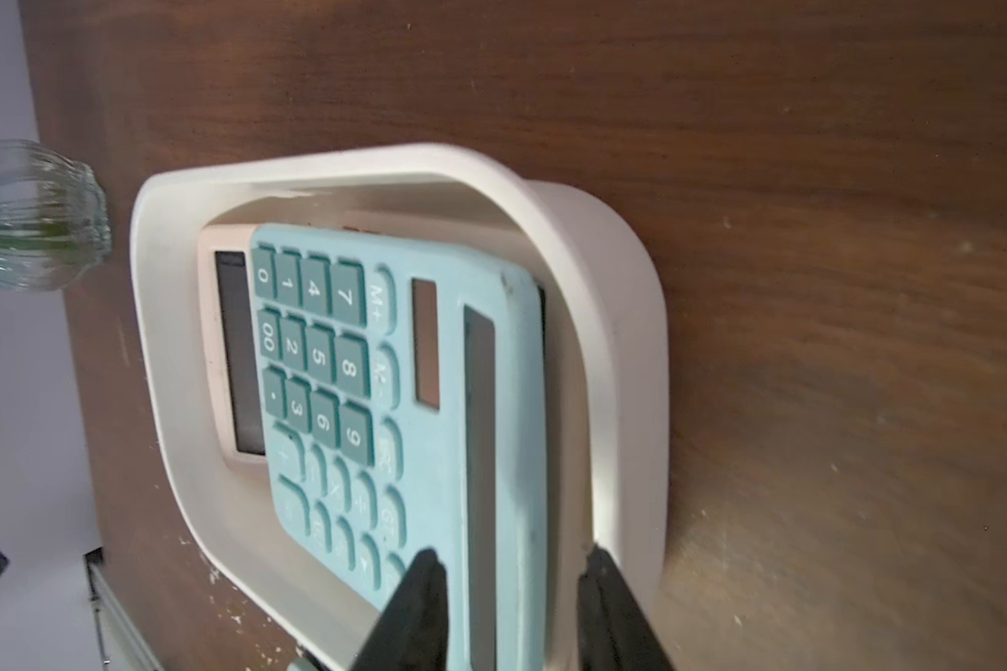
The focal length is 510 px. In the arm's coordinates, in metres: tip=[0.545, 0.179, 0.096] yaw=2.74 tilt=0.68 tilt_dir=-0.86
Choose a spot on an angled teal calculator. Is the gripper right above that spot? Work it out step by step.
Angled teal calculator: at (398, 330)
Going straight down, the gripper lands at: (665, 424)
Gap right in the image ~ -0.056 m
Gap up in the image ~ 0.030 m
Image right, in the arm's axes = (cos(yaw), sin(yaw)) = (cos(2.74), sin(2.74)) = (-0.920, 0.391)
Image up, in the arm's axes = (-sin(yaw), cos(yaw)) = (-0.391, -0.920)
Move = gap right * image right + gap up * image up = -0.056 * (-0.920, 0.391) + 0.030 * (-0.391, -0.920) = (0.040, -0.049) m
Target = tip + move = (0.545, 0.179) + (0.040, -0.049) = (0.585, 0.130) m
Length of the move = sqrt(0.040**2 + (-0.049)**2) = 0.063 m
Lined up (within 0.02 m)? 0.063 >= 0.02, so no
